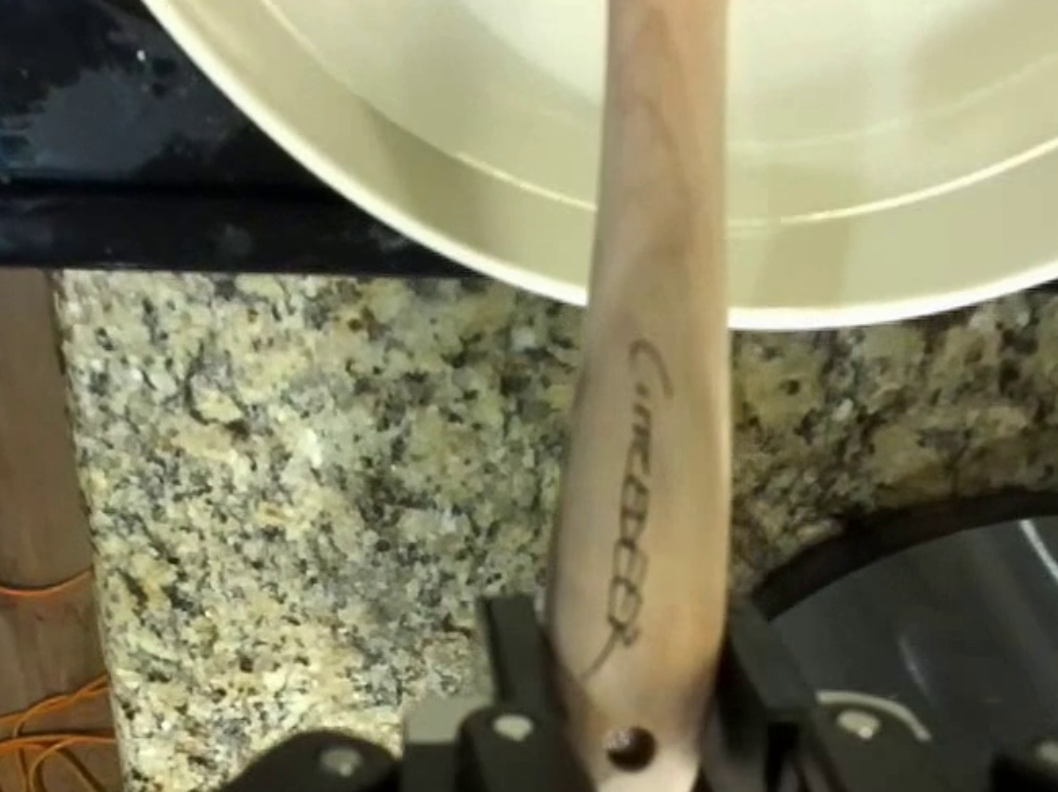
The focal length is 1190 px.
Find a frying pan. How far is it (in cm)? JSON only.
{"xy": [993, 123], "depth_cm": 25.2}
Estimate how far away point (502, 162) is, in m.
0.252
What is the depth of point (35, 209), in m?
0.291
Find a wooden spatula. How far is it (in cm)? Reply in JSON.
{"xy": [638, 584], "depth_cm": 15.3}
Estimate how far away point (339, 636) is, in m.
0.443
